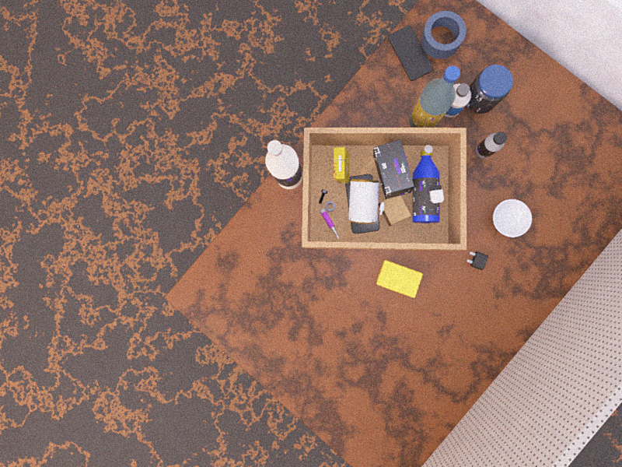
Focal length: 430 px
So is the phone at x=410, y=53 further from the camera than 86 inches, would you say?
No
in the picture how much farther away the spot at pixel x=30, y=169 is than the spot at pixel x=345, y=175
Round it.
Approx. 30 inches
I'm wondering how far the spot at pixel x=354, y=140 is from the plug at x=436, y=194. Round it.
Approx. 10 inches
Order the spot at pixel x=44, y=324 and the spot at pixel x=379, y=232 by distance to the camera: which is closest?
The spot at pixel x=379, y=232
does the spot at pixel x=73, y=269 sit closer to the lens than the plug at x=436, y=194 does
No
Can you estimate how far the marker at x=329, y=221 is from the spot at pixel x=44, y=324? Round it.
Approx. 56 inches
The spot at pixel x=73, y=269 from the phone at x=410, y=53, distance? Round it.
Approx. 62 inches
